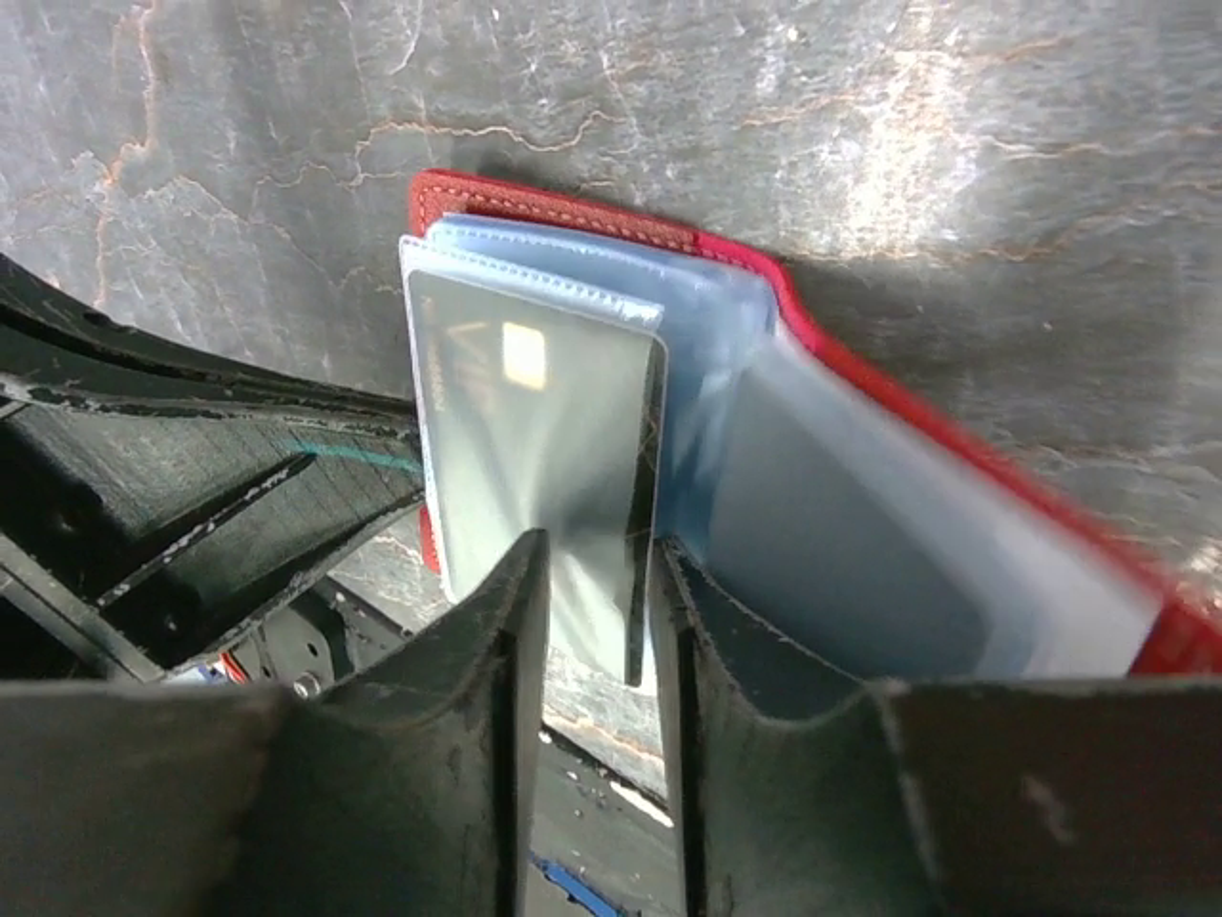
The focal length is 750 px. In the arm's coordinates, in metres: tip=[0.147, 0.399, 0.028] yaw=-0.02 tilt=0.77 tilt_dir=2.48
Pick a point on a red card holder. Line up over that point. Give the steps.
Red card holder: pixel (1186, 639)
Going straight down, the gripper lands at: (598, 548)
Offset right in the image ≈ 0.093 m
Offset up in the image ≈ 0.012 m, after correcting for the viewing angle (in raw pixels, the point is below the landing spot)
Image right, in the arm's axes = (cos(yaw), sin(yaw)) = (cos(-0.02), sin(-0.02)) = (1.000, -0.020)
Image up, in the arm's axes = (-sin(yaw), cos(yaw)) = (0.020, 1.000)
Move = offset right × image right + offset up × image up = 0.093 × (1.000, -0.020) + 0.012 × (0.020, 1.000) = (0.093, 0.010) m
Target = tip + move = (0.147, 0.399) + (0.093, 0.010) = (0.240, 0.409) m
Length of the move = √(0.093² + 0.010²) = 0.094 m
Lined up before moving (within 0.02 m)? 0.094 ≥ 0.02, so no
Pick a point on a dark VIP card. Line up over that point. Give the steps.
Dark VIP card: pixel (541, 396)
Going straight down, the gripper lands at: (598, 548)
Offset right in the image ≈ -0.011 m
Offset up in the image ≈ 0.032 m
Image right, in the arm's axes = (cos(yaw), sin(yaw)) = (cos(-0.02), sin(-0.02)) = (1.000, -0.020)
Image up, in the arm's axes = (-sin(yaw), cos(yaw)) = (0.020, 1.000)
Move = offset right × image right + offset up × image up = -0.011 × (1.000, -0.020) + 0.032 × (0.020, 1.000) = (-0.010, 0.032) m
Target = tip + move = (0.147, 0.399) + (-0.010, 0.032) = (0.137, 0.431) m
Length of the move = √((-0.010)² + 0.032²) = 0.034 m
Lined up before moving (within 0.02 m)? 0.034 ≥ 0.02, so no
